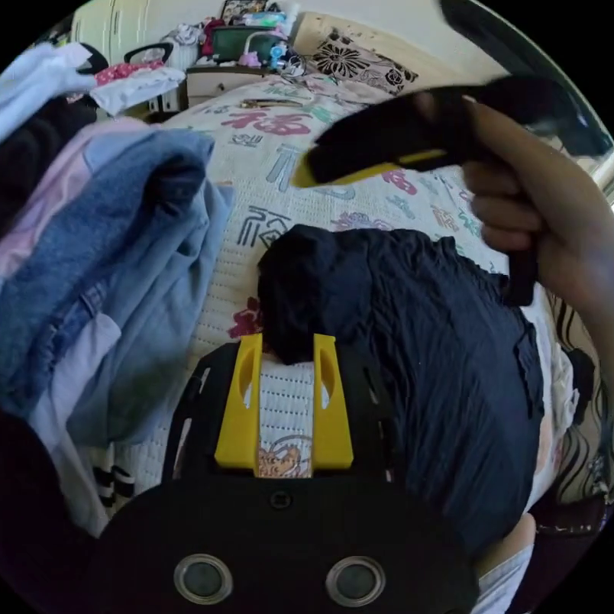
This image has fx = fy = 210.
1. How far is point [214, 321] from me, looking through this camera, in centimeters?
Approx. 18.3cm
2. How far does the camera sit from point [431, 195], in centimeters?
Approx. 45.4cm
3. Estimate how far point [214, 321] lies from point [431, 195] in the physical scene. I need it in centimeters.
Approx. 56.6cm
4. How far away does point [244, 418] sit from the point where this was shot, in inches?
Approx. 2.7in
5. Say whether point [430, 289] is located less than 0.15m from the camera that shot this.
No
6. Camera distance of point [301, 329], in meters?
Approx. 0.192m
